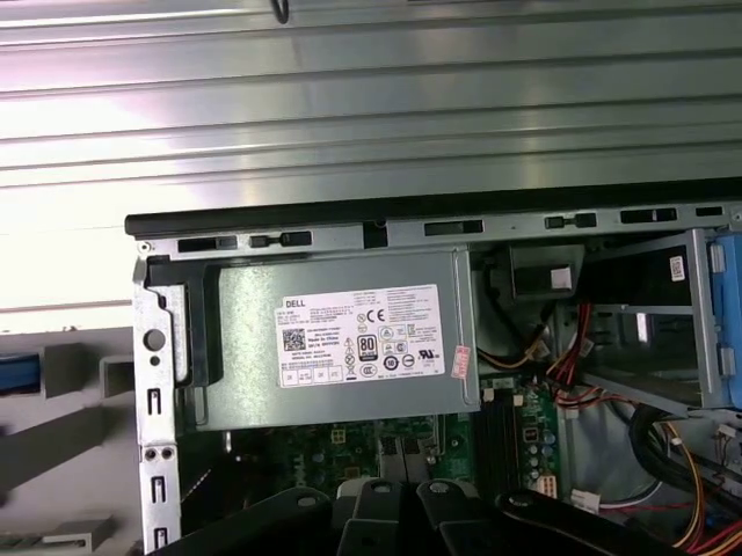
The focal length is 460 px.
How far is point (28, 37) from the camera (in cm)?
38.3
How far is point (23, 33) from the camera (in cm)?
38.3
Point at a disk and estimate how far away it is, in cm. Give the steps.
Location: (20, 372)
Endpoints: (18, 356), (21, 393)
Size in the image = √((21 − 18)² + (393 − 356)²) = 37 px
Real size ≈ 2.5 cm
Depth = focal length × real size ÷ size in the image = 460 × 2.5 ÷ 37 = 31.1 cm
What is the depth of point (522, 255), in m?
0.221
